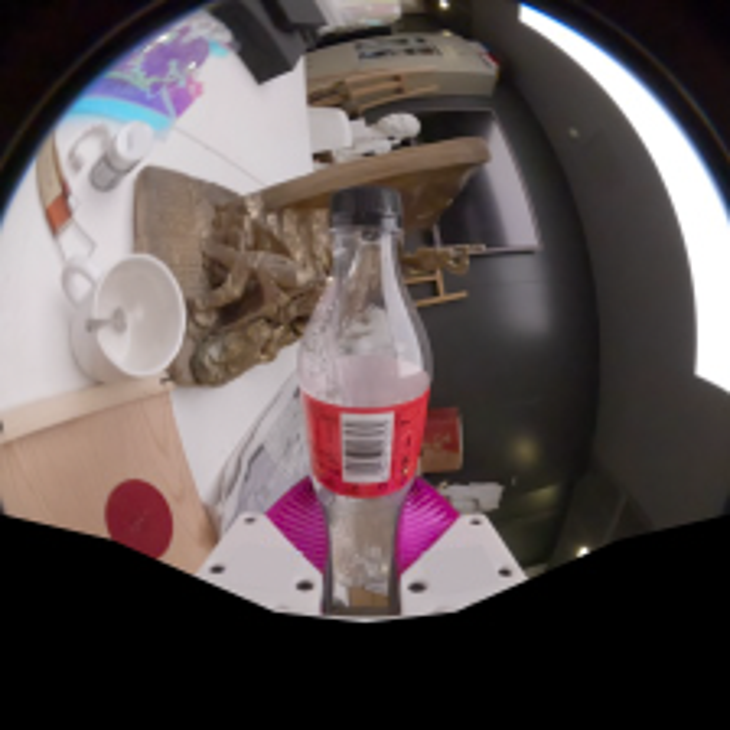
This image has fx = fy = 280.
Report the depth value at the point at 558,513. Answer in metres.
2.37
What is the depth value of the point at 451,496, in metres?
1.97
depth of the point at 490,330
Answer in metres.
2.11
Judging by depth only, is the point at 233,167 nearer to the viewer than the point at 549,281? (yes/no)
Yes.
